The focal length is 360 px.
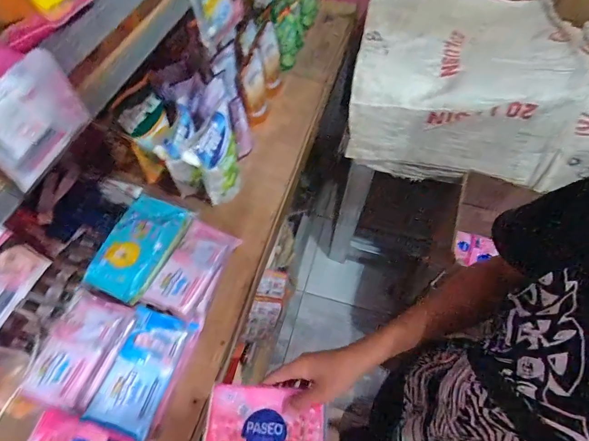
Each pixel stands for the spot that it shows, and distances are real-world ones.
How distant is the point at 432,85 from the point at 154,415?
876 millimetres

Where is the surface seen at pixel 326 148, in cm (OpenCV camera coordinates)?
(11.0, -25.0, 122.6)

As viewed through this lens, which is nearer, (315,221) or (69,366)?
(69,366)

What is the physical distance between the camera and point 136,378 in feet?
1.824

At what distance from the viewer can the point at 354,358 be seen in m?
0.493

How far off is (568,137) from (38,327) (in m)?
1.181

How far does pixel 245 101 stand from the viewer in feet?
2.882

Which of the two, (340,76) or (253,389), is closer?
(253,389)

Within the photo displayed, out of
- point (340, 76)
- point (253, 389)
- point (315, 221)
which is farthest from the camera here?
point (315, 221)

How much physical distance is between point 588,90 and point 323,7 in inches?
29.78

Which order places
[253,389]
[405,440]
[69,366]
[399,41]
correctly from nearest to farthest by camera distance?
[405,440], [253,389], [69,366], [399,41]

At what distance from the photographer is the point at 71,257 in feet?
2.432

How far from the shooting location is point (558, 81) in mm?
813

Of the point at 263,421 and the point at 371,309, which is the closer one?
the point at 263,421

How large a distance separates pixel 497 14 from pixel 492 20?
0.059ft

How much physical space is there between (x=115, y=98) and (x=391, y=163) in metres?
0.671

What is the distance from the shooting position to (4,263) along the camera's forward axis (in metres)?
0.360

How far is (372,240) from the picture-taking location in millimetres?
1442

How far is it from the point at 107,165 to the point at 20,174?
0.563 metres

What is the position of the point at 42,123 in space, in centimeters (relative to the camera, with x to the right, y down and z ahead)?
(-25.6, -9.9, 36.0)

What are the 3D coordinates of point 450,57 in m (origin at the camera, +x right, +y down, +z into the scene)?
(0.389, -0.407, 0.889)

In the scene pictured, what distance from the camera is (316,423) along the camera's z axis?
18.76 inches

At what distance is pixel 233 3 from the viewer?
0.682 m
